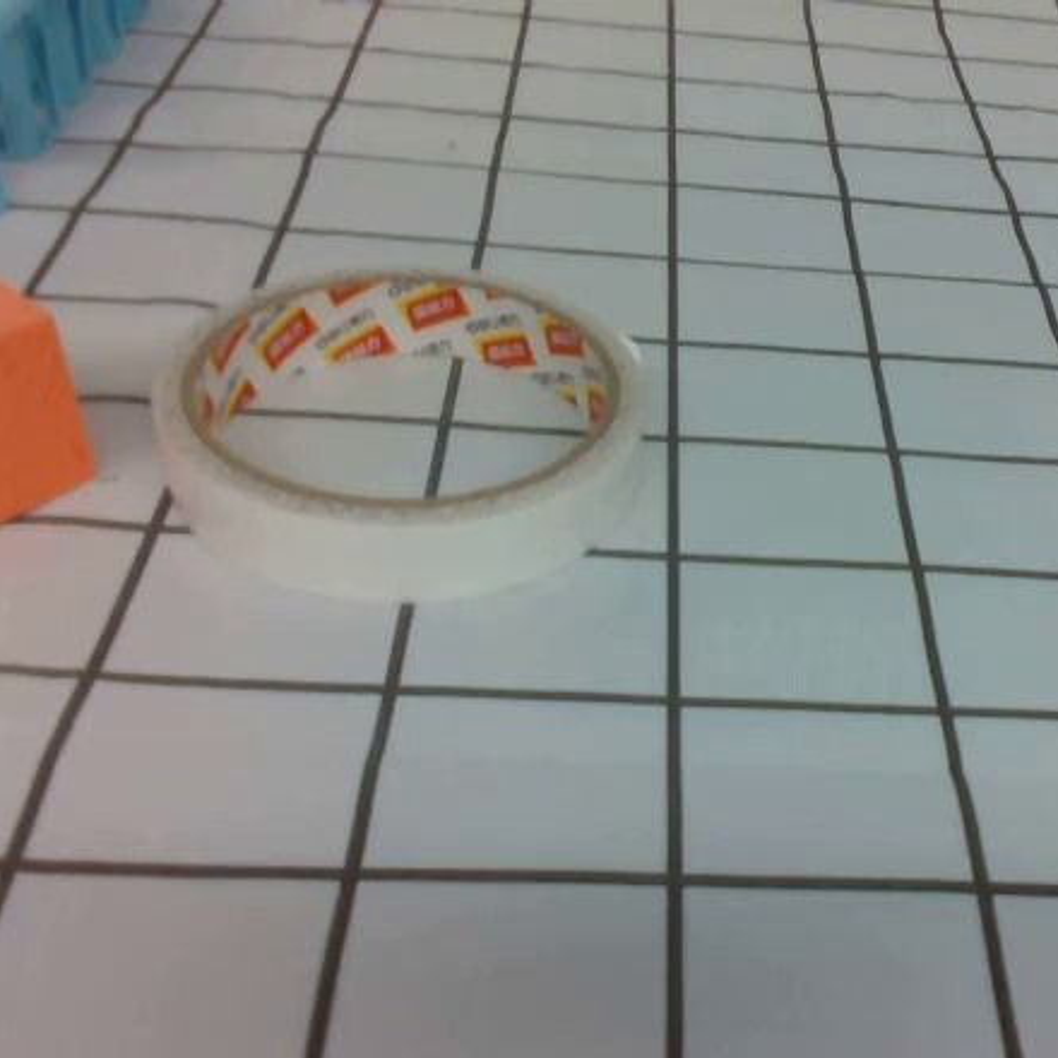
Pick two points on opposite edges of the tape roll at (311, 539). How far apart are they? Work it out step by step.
Physical span ~ 9.0 cm
Edge pixels: (157, 434), (638, 434)
Span in pixels = 638 - 157 = 481 px
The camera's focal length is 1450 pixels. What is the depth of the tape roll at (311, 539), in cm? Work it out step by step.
Distance from the camera = focal length * physical span / span in pixels = 1450 * 9.0 / 481 = 27.1 cm
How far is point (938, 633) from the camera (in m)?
0.281
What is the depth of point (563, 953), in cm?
21.6
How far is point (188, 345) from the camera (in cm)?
29.2
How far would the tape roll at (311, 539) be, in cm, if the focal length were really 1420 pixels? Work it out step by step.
Distance from the camera = focal length * physical span / span in pixels = 1420 * 9.0 / 481 = 26.6 cm
